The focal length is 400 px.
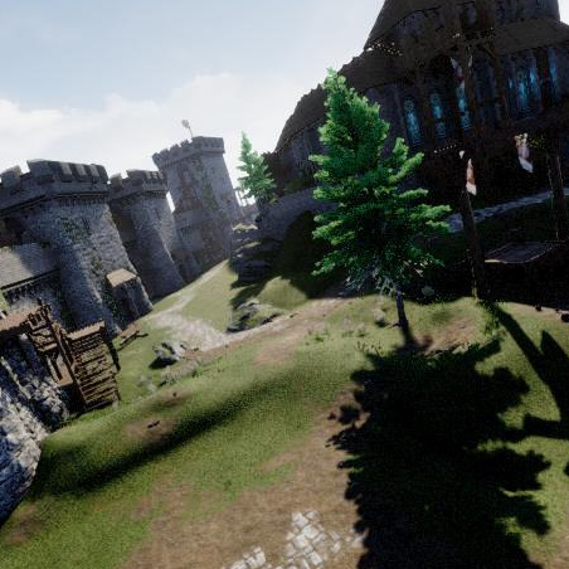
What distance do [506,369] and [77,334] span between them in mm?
25270

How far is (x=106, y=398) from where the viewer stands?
2233 cm

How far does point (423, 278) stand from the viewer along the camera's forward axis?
72.9 feet

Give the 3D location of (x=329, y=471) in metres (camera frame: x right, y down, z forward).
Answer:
(1.23, 5.31, 11.44)

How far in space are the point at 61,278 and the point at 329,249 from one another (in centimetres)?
2471

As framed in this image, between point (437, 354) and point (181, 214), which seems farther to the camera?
point (181, 214)

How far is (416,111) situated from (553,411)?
30191 millimetres

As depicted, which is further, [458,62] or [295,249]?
[295,249]

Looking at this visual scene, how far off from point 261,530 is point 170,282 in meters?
49.2

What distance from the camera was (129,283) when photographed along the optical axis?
44.4 m

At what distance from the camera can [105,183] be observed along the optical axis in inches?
1737

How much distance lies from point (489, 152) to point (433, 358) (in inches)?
799

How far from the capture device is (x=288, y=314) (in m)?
28.5

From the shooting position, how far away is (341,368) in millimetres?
16100

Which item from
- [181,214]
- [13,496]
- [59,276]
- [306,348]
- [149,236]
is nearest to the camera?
[13,496]

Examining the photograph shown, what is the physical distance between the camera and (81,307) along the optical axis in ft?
119

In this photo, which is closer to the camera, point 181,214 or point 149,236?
point 149,236

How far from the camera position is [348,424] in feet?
44.2

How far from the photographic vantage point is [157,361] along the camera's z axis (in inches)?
1044

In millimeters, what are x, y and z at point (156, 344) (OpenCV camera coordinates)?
(-10097, 4701, 31001)

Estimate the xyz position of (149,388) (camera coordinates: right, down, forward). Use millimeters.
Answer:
(-6933, 5289, 20059)

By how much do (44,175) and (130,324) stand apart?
54.7 ft

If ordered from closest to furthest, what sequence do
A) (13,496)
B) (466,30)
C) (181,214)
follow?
(13,496) < (466,30) < (181,214)
